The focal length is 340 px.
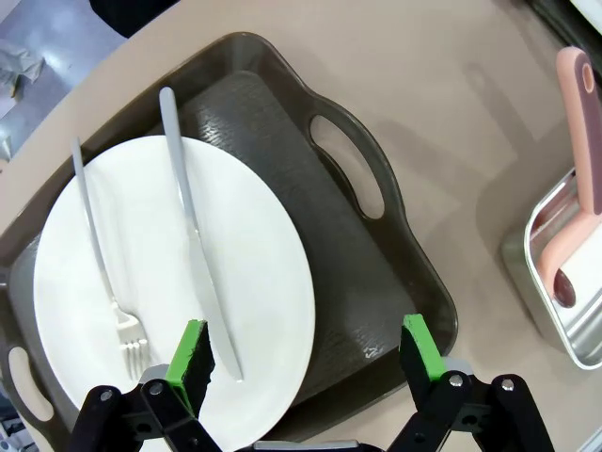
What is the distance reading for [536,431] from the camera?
0.212 feet

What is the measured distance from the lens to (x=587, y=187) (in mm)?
166

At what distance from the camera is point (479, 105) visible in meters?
0.243

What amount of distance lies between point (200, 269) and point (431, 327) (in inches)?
6.79

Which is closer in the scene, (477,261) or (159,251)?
(477,261)

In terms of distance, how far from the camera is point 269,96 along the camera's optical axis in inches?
10.46

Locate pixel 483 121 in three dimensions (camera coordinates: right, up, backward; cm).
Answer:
(15.0, 9.0, -24.1)

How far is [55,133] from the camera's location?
299 mm

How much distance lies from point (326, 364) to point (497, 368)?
134 millimetres

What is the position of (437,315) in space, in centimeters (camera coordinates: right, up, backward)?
(9.8, -5.9, -22.3)

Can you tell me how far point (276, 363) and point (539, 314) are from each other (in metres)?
0.192

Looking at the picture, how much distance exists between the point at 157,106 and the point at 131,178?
0.215ft

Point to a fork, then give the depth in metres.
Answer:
[99,255], 0.251 metres

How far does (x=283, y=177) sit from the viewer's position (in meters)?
0.256

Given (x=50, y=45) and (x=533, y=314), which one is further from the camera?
(x=50, y=45)

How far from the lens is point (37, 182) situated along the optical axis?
0.295 meters

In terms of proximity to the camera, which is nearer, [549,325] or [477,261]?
[549,325]

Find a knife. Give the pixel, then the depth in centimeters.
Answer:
(188, 217), 24.2 centimeters

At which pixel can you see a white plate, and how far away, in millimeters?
[263,282], 233 millimeters

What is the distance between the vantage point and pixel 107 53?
1.331m
